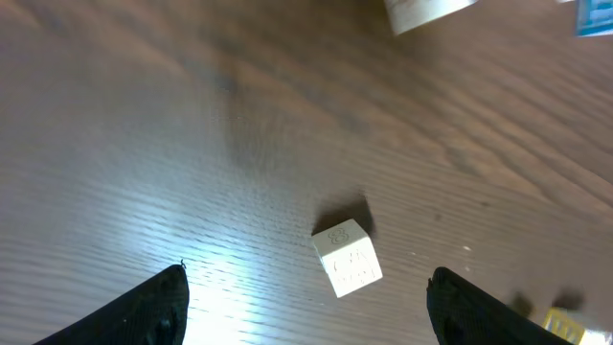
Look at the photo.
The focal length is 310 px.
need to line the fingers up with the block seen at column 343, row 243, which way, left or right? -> Right.
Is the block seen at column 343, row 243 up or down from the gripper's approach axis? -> Down.
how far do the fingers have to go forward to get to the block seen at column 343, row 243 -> ~7.4 centimetres.
